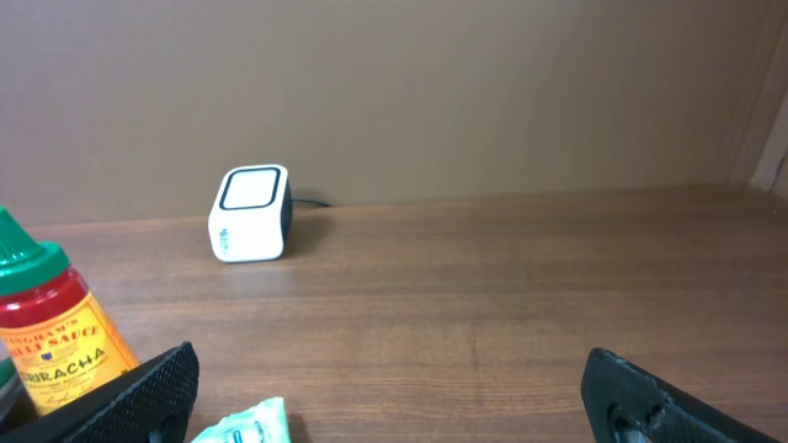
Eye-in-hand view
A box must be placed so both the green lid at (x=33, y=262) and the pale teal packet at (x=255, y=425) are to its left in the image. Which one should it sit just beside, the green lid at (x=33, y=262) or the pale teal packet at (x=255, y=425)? the pale teal packet
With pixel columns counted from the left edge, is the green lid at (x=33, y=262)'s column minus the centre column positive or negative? negative
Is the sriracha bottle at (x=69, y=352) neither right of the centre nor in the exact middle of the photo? yes
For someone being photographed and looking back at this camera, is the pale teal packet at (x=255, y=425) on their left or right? right
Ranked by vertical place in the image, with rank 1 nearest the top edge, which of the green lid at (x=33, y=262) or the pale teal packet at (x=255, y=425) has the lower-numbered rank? the green lid
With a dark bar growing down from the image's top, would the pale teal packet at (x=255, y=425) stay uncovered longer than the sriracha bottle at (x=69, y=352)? yes
